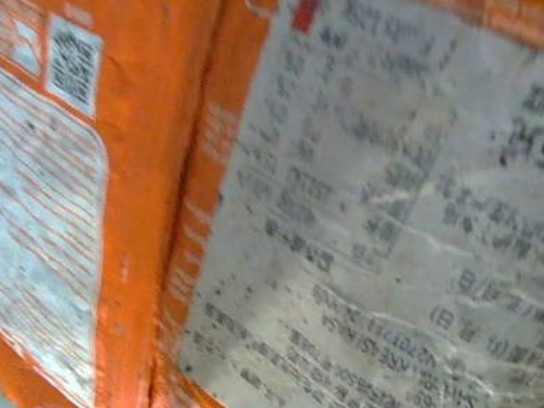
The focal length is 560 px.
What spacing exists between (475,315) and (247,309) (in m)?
0.031

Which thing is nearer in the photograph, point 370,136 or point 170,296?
point 370,136

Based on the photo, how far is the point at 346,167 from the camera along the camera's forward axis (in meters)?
0.063

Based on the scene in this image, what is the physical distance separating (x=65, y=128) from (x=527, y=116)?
0.218 ft

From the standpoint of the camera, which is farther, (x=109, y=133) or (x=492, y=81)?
(x=109, y=133)

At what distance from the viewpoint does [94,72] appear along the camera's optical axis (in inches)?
3.18

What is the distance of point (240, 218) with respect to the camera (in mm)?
73

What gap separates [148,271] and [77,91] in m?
0.029

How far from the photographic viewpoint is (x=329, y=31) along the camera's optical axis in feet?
0.190

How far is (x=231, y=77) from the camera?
67 millimetres

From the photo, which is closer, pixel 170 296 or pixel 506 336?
pixel 506 336

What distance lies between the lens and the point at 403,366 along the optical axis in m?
0.066

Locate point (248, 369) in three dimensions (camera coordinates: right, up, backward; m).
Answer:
(-0.003, -0.024, -0.080)

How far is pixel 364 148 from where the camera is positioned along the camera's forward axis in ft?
0.203

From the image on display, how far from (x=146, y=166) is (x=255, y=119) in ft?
0.066

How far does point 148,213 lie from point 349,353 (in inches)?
1.40

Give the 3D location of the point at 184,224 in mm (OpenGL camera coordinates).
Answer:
(-12, -3, -79)

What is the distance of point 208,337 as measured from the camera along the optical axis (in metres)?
0.082

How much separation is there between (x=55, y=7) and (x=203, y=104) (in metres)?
0.028

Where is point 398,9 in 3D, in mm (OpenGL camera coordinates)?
(13, 20, -57)

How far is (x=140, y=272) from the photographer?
8.7 cm
